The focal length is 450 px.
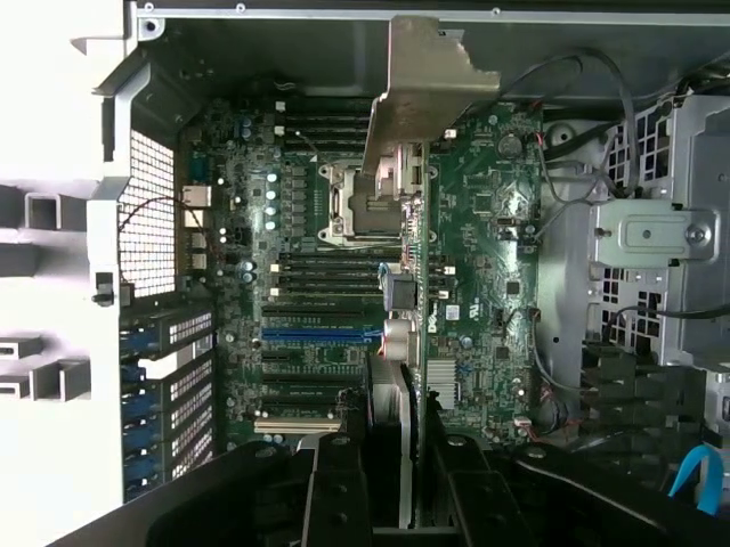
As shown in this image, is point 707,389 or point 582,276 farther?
point 582,276

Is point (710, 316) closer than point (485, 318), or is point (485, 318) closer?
point (710, 316)

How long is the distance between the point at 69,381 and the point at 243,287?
0.170 m

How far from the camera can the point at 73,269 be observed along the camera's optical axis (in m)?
0.414

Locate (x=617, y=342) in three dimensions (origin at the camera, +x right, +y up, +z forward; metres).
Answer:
(0.216, -0.054, 0.379)

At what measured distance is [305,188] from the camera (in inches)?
15.46

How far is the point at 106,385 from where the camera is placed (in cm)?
25.2

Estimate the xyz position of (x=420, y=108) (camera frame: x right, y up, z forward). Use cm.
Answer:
(1.3, 4.0, 10.4)

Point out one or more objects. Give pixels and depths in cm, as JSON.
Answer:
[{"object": "gpu", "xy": [396, 354], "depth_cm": 14.9}]

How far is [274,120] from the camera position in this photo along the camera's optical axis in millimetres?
384

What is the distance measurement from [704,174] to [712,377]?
14.4 centimetres

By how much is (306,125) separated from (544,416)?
1.095 feet

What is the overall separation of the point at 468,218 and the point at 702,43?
0.192 meters

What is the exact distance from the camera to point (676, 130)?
0.317m

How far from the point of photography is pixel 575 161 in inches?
15.85

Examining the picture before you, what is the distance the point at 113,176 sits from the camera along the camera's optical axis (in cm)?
26.0

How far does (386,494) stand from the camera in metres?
0.119

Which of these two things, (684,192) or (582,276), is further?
(582,276)
